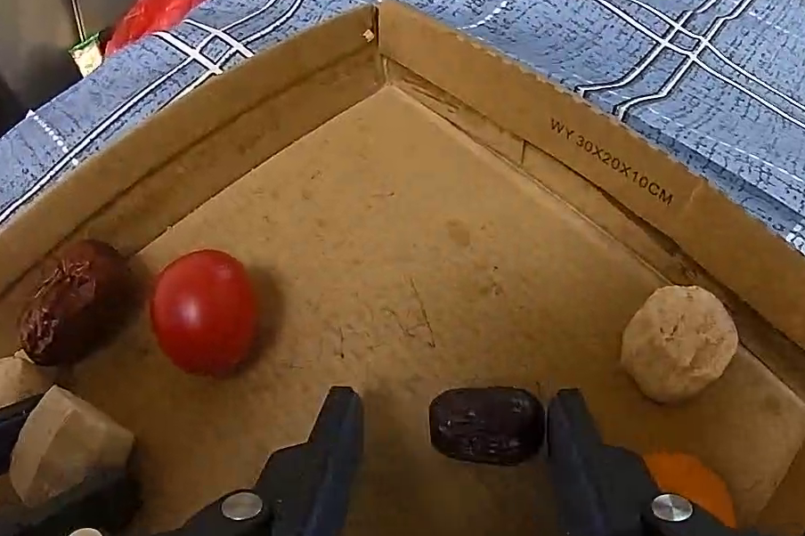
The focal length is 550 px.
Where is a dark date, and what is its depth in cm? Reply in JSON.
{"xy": [484, 424], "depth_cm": 11.9}
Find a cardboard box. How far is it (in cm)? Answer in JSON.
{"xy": [603, 143], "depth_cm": 14.5}
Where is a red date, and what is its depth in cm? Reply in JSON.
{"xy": [73, 302], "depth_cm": 12.9}
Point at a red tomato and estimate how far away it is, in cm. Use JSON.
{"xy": [204, 311], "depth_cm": 12.4}
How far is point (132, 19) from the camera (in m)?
0.491
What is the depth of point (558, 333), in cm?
14.8
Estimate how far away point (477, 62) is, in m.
0.164
